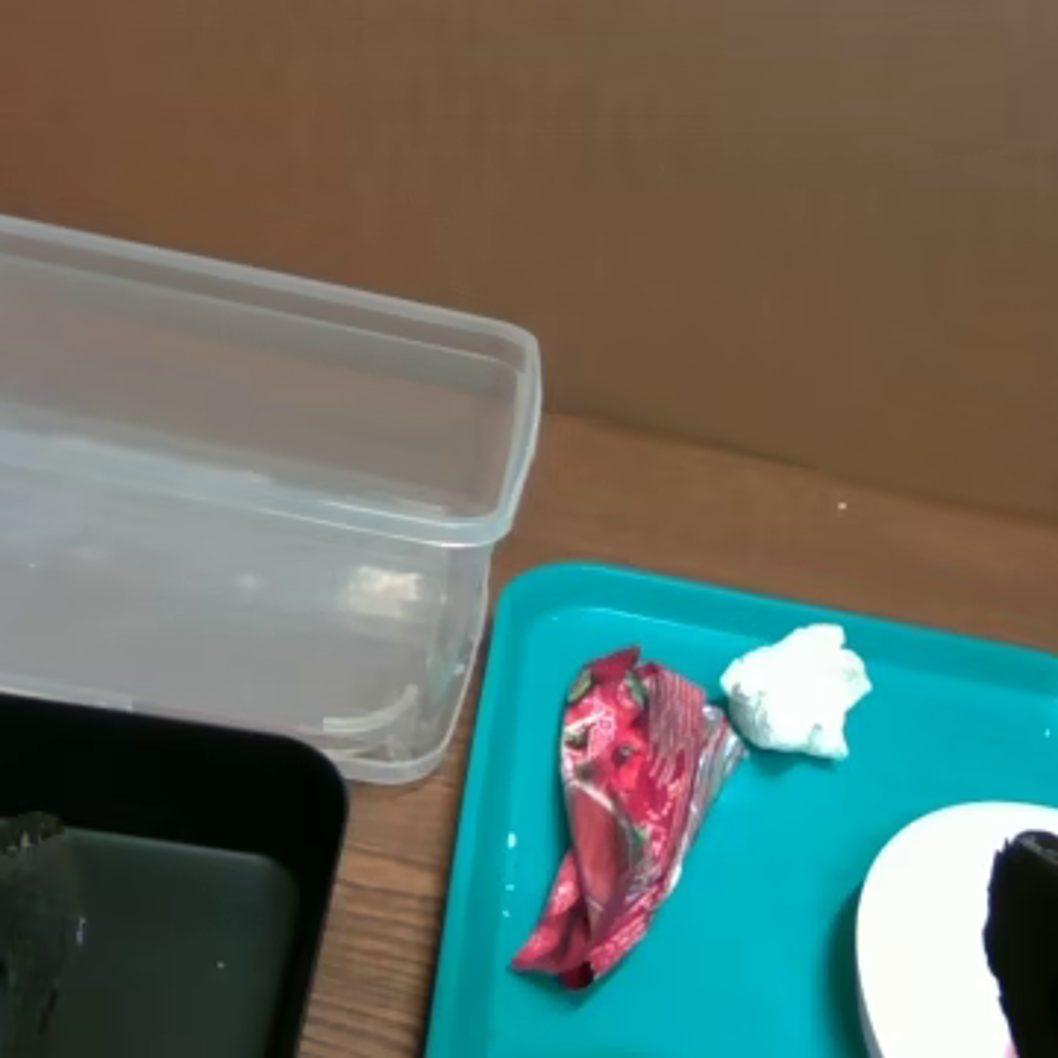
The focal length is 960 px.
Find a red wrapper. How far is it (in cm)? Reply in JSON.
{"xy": [648, 739], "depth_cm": 33.7}
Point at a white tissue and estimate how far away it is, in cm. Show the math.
Location: (792, 686)
Edges: (740, 731), (866, 672)
Size in the image = sqrt((866 - 740)^2 + (731 - 672)^2) = 139 px
Physical size ≈ 5.4 cm
Distance from the camera = focal length * physical size / size in the image = 960 * 5.4 / 139 = 37.3 cm
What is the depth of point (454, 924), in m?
0.261
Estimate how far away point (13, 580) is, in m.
0.289
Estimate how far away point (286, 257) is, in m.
0.596
